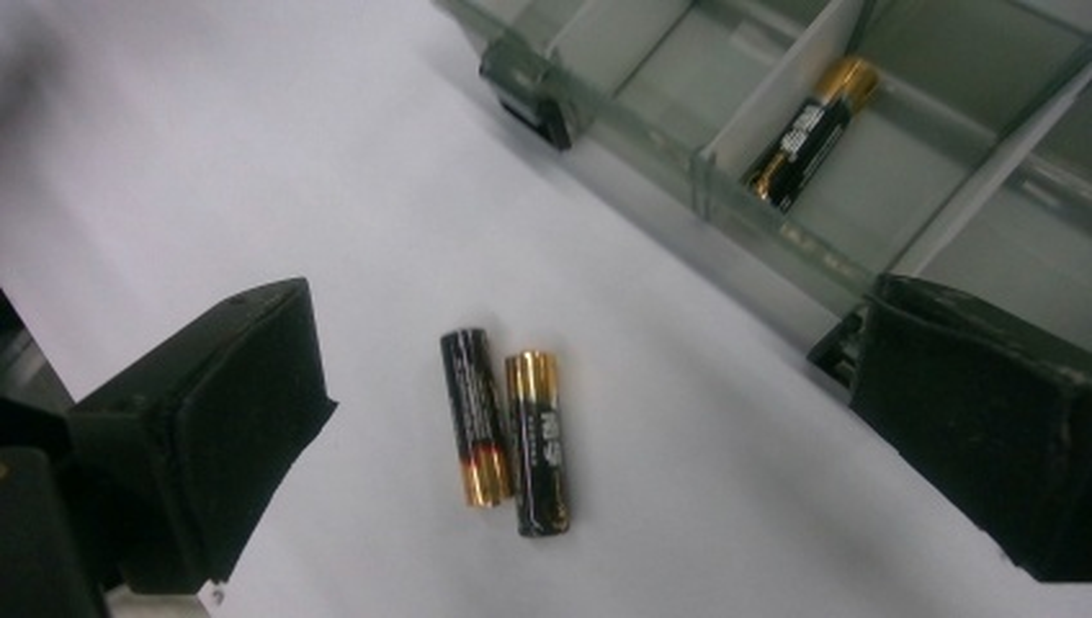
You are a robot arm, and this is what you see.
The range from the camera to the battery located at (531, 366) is 15.4cm.
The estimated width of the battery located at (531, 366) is 1.3cm.
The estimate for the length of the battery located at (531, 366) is 4.8cm.
